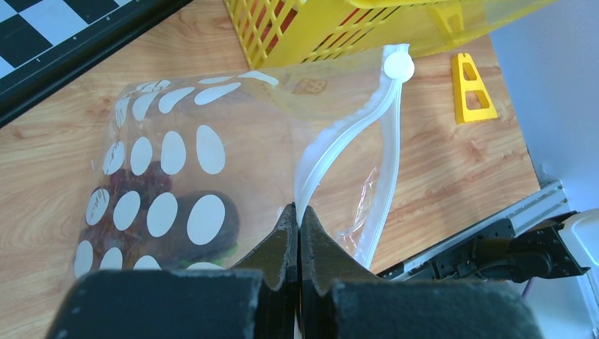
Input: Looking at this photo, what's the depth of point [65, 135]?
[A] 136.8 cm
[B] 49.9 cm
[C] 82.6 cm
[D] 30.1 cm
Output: [D]
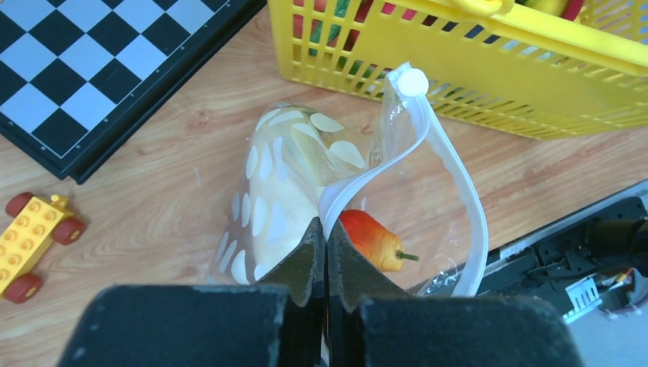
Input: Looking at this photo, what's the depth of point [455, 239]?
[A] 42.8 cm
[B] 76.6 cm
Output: [A]
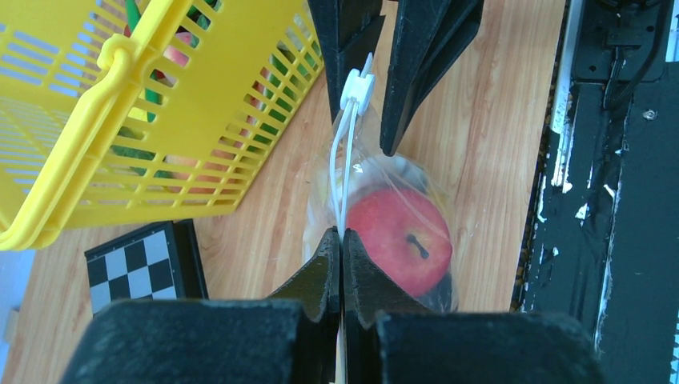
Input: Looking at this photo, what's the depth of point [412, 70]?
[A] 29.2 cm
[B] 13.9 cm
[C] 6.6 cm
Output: [B]
